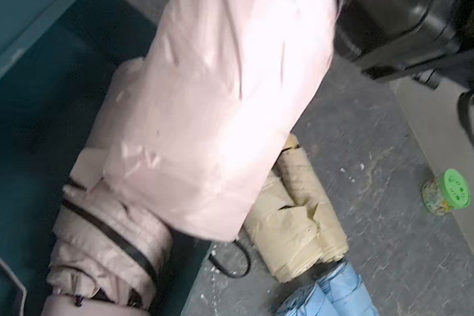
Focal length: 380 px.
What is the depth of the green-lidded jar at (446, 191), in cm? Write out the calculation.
Physical span ≈ 8.3 cm
Edges: (423, 200), (467, 184)
Apparent span = sqrt((467 - 423)^2 + (200 - 184)^2) = 47 px
Distance = focal length * physical span / apparent span = 380 * 8.3 / 47 = 67.1 cm
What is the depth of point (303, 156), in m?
0.51
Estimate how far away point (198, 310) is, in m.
0.41
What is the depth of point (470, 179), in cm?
76.9
